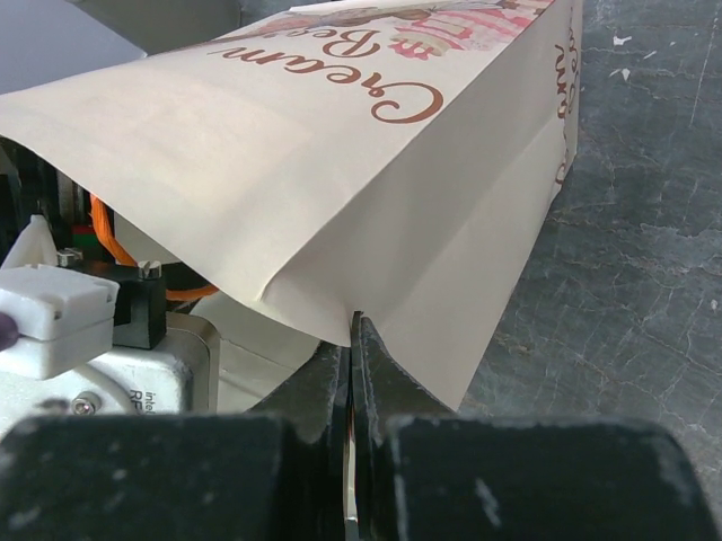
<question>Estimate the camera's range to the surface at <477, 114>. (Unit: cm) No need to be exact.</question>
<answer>The depth is 19 cm.</answer>
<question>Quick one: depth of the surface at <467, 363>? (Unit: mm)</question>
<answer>It's about 194 mm away.</answer>
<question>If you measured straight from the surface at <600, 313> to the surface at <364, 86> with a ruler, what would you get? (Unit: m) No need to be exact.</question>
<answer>Just about 0.22 m.</answer>
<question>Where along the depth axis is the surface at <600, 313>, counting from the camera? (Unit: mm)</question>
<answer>That's 303 mm.</answer>
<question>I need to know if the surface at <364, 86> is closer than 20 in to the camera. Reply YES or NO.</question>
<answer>YES.</answer>
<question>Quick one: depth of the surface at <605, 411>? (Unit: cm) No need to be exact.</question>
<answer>Roughly 29 cm.</answer>
